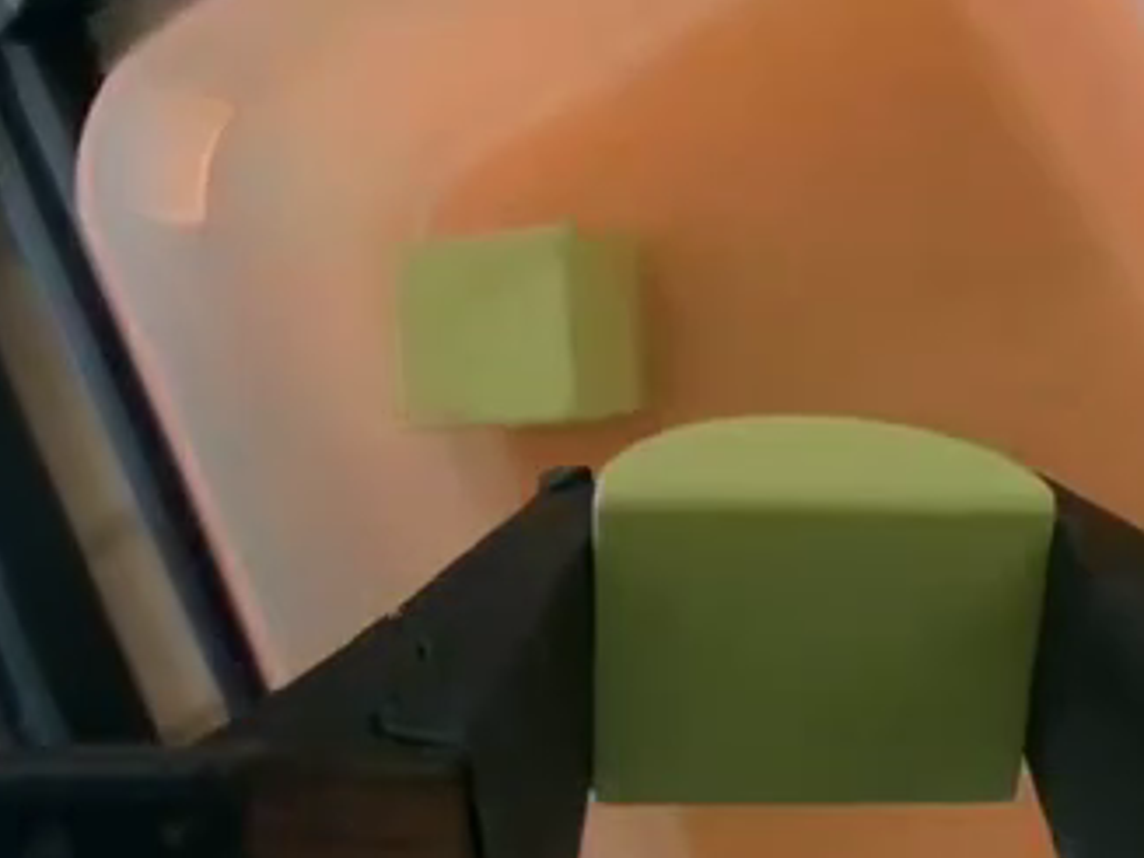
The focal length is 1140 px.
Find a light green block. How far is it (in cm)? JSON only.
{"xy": [523, 309], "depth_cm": 17.7}
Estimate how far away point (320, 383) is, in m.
0.225
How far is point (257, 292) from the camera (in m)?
0.228
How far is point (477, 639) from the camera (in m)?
0.071
